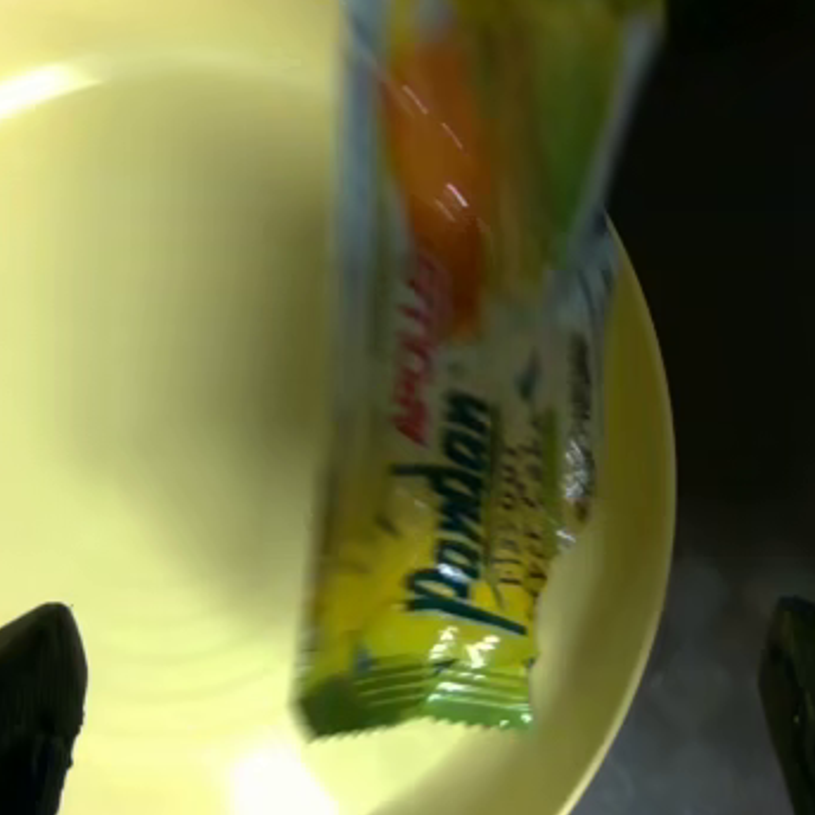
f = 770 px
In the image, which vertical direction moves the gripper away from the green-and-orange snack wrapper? down
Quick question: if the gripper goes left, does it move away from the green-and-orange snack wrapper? yes
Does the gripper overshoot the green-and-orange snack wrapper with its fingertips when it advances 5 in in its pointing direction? yes
